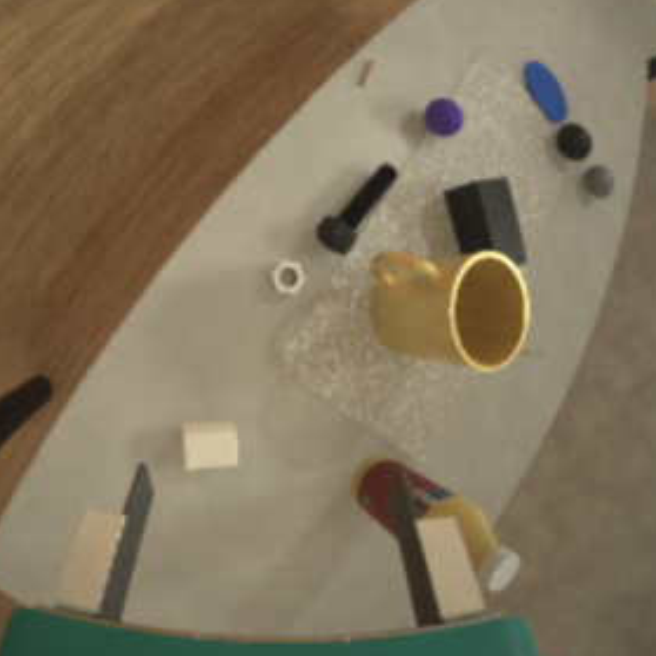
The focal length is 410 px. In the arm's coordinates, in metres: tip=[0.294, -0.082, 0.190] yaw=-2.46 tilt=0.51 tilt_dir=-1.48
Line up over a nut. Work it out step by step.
Nut: pixel (295, 278)
Spot straight below the gripper: (200, 383)
Offset right in the picture ≈ 0.078 m
Offset up in the picture ≈ 0.088 m
Picture right, in the arm's axes = (cos(yaw), sin(yaw)) = (cos(-2.46), sin(-2.46)) = (-0.777, -0.630)
Picture up, in the arm's axes = (-sin(yaw), cos(yaw)) = (0.630, -0.777)
Move = offset right * picture right + offset up * picture up = 0.078 * (-0.777, -0.630) + 0.088 * (0.630, -0.777) = (-0.005, -0.118) m
Goal = tip + move = (0.294, -0.082) + (-0.005, -0.118) = (0.289, -0.200) m
Length of the move = sqrt((-0.005)^2 + (-0.118)^2) = 0.118 m
Lined up before the move (within 0.02 m)? 0.118 >= 0.02, so no
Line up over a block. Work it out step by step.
Block: pixel (210, 445)
Spot straight below the gripper: (200, 383)
Offset right in the picture ≈ 0.003 m
Offset up in the picture ≈ -0.045 m
Picture right, in the arm's axes = (cos(yaw), sin(yaw)) = (cos(-2.46), sin(-2.46)) = (-0.777, -0.630)
Picture up, in the arm's axes = (-sin(yaw), cos(yaw)) = (0.630, -0.777)
Move = offset right * picture right + offset up * picture up = 0.003 * (-0.777, -0.630) + (-0.045) * (0.630, -0.777) = (-0.031, 0.033) m
Goal = tip + move = (0.294, -0.082) + (-0.031, 0.033) = (0.263, -0.049) m
Length of the move = sqrt((-0.031)^2 + 0.033^2) = 0.045 m
Lined up before the move (within 0.02 m)? 0.045 >= 0.02, so no
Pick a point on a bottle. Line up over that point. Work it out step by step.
Bottle: pixel (433, 504)
Spot straight below the gripper: (200, 383)
Offset right in the picture ≈ 0.160 m
Offset up in the picture ≈ -0.084 m
Picture right, in the arm's axes = (cos(yaw), sin(yaw)) = (cos(-2.46), sin(-2.46)) = (-0.777, -0.630)
Picture up, in the arm's axes = (-sin(yaw), cos(yaw)) = (0.630, -0.777)
Move = offset right * picture right + offset up * picture up = 0.160 * (-0.777, -0.630) + (-0.084) * (0.630, -0.777) = (-0.177, -0.036) m
Goal = tip + move = (0.294, -0.082) + (-0.177, -0.036) = (0.117, -0.118) m
Length of the move = sqrt((-0.177)^2 + (-0.036)^2) = 0.181 m
Lined up before the move (within 0.02 m)? 0.181 >= 0.02, so no
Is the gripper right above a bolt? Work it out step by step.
Bolt: pixel (356, 210)
Spot straight below the gripper: (200, 383)
Offset right in the picture ≈ 0.127 m
Offset up in the picture ≈ 0.149 m
Picture right, in the arm's axes = (cos(yaw), sin(yaw)) = (cos(-2.46), sin(-2.46)) = (-0.777, -0.630)
Picture up, in the arm's axes = (-sin(yaw), cos(yaw)) = (0.630, -0.777)
Move = offset right * picture right + offset up * picture up = 0.127 * (-0.777, -0.630) + 0.149 * (0.630, -0.777) = (-0.005, -0.196) m
Goal = tip + move = (0.294, -0.082) + (-0.005, -0.196) = (0.289, -0.278) m
Length of the move = sqrt((-0.005)^2 + (-0.196)^2) = 0.196 m
Lined up (within 0.02 m)? 0.196 >= 0.02, so no
